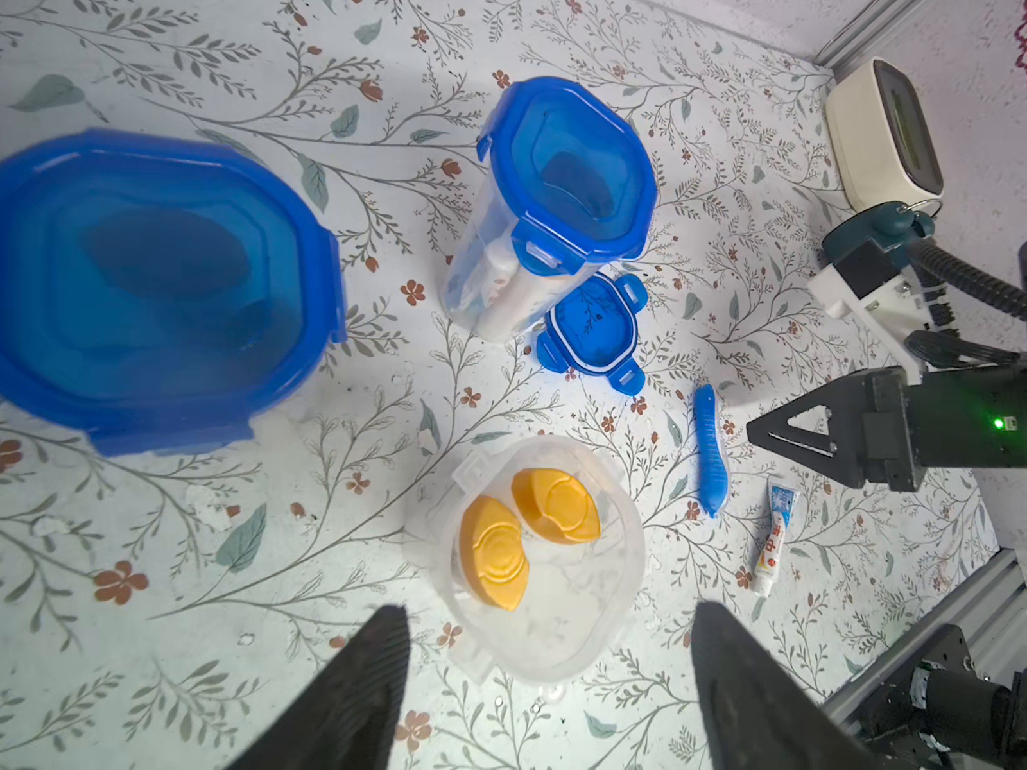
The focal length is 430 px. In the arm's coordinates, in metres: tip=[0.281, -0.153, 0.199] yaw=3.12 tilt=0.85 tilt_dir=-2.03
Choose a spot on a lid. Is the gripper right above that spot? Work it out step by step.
Lid: pixel (568, 158)
Spot straight below the gripper: (473, 580)
Gap right in the picture ≈ 0.031 m
Gap up in the picture ≈ 0.174 m
Picture right, in the arm's axes = (cos(yaw), sin(yaw)) = (cos(3.12), sin(3.12)) = (-1.000, 0.022)
Picture up, in the arm's axes = (-sin(yaw), cos(yaw)) = (-0.022, -1.000)
Move = gap right × picture right + gap up × picture up = 0.031 × (-1.000, 0.022) + 0.174 × (-0.022, -1.000) = (-0.035, -0.173) m
New position = tip + move = (0.281, -0.153) + (-0.035, -0.173) = (0.246, -0.326) m
Length of the move = √((-0.035)² + (-0.173)²) = 0.177 m
Lined up (within 0.02 m)? 0.177 ≥ 0.02, so no
